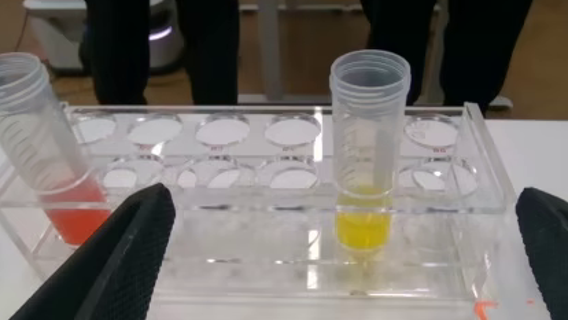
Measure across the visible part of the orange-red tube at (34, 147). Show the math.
Real size ≈ 3.0 cm
Endpoints: (12, 163), (69, 123)
Apparent size = √((69 − 12)² + (163 − 123)²) = 70 px
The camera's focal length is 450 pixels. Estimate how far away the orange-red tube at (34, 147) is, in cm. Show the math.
Distance from the camera = focal length × real size / apparent size = 450 × 3.0 / 70 = 19.3 cm
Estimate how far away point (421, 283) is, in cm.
24.5
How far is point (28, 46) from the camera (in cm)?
215.9
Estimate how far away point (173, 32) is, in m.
1.866
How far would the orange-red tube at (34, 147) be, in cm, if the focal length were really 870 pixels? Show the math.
Distance from the camera = focal length × real size / apparent size = 870 × 3.0 / 70 = 37.3 cm
